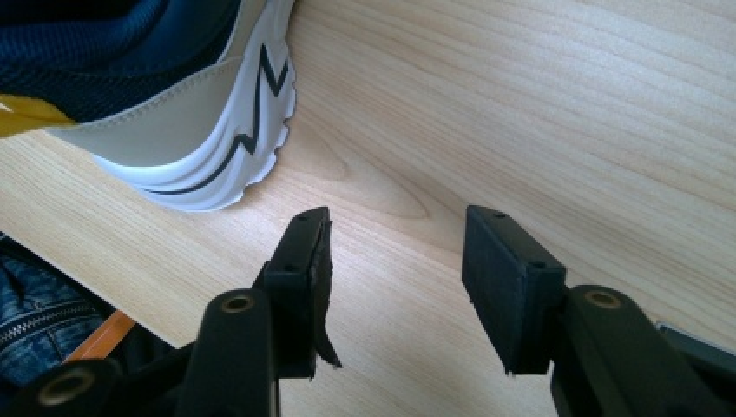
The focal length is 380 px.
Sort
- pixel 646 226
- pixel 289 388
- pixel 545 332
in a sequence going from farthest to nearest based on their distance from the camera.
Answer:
pixel 289 388 → pixel 646 226 → pixel 545 332

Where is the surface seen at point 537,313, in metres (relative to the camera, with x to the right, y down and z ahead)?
(0.032, 0.020, 0.072)

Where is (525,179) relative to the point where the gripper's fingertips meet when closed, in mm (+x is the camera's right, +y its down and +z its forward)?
(55, -18, 41)

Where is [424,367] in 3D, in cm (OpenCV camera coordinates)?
(2.5, 6.9, 16.4)

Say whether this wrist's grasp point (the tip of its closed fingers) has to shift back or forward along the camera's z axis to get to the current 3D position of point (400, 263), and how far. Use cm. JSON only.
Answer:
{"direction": "forward", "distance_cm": 5.2}

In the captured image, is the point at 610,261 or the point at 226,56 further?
the point at 610,261

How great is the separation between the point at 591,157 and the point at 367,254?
9.9 cm

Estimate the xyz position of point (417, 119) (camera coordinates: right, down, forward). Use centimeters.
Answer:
(2.1, -3.8, 16.0)

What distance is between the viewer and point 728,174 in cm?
13.9

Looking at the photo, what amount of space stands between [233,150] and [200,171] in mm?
14

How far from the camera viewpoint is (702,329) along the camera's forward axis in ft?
0.467

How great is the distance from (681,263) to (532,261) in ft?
0.374

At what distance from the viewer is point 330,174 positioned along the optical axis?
0.554 feet

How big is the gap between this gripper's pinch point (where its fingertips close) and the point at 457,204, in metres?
0.055

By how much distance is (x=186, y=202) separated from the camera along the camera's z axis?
0.155 metres

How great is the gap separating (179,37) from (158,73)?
0.011 m

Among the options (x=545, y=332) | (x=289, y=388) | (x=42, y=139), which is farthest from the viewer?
(x=42, y=139)

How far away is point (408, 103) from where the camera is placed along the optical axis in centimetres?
16.1

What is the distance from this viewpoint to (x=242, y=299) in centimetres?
7.1

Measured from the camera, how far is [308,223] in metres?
0.094

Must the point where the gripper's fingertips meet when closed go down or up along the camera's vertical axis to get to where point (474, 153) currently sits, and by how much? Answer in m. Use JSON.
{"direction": "up", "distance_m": 0.029}

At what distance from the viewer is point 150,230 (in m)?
0.189

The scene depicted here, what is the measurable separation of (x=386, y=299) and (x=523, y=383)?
2.60 inches

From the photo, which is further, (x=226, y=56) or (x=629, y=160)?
(x=629, y=160)

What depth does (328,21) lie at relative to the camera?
16.7cm

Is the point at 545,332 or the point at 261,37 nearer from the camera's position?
the point at 545,332
